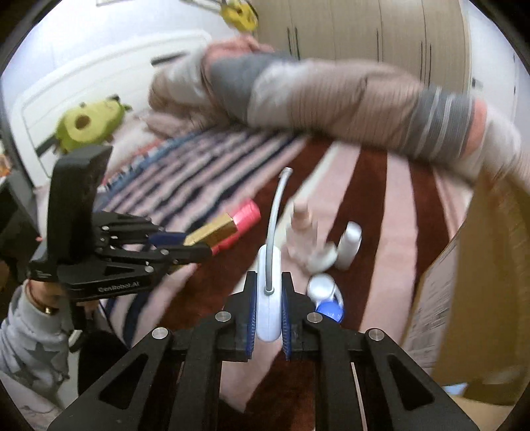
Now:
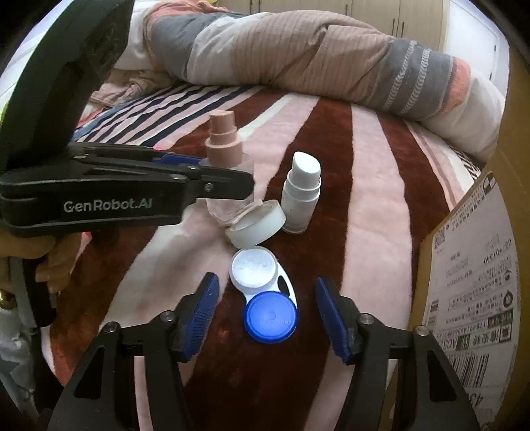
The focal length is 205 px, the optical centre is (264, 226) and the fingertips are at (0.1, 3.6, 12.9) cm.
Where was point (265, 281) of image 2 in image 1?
[327, 295]
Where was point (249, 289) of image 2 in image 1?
[318, 300]
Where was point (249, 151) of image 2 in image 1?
[313, 207]
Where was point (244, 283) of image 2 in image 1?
[315, 296]
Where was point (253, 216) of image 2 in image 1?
[319, 255]
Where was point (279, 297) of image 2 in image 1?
[334, 305]
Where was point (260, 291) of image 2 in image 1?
[324, 301]
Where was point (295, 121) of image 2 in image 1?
[344, 176]
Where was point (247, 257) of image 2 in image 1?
[317, 281]
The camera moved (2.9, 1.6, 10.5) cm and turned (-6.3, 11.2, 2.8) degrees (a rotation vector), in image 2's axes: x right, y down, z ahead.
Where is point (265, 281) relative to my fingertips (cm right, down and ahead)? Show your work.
Same point in image 1: (327, 295)
Lens distortion: too large to triangulate
Depth ~ 11.8 cm
Right of the camera = (x - centre x) * depth / focal length = (265 - 264) * 11.8 / 205 = 0.1 cm
Down from the camera = (y - centre y) * depth / focal length = (281 - 226) * 11.8 / 205 = 3.2 cm
Offset = (right, down, depth) - fingertips = (0.1, 3.2, 11.8) - (0.1, 3.6, 12.9) = (0.0, -0.4, -1.1) cm
Would closing now pinch that exact spot? yes
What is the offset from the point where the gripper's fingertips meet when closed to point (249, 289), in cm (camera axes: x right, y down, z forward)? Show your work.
Same point in image 1: (318, 300)
Lens distortion: too large to triangulate
Depth ~ 11.7 cm
Right of the camera ~ -0.9 cm
Down from the camera ~ 3.8 cm
Offset = (right, down, depth) - fingertips = (-0.9, 3.8, 11.7) - (0.1, 3.6, 12.9) = (-1.0, 0.2, -1.2) cm
Would closing now pinch that exact spot? yes
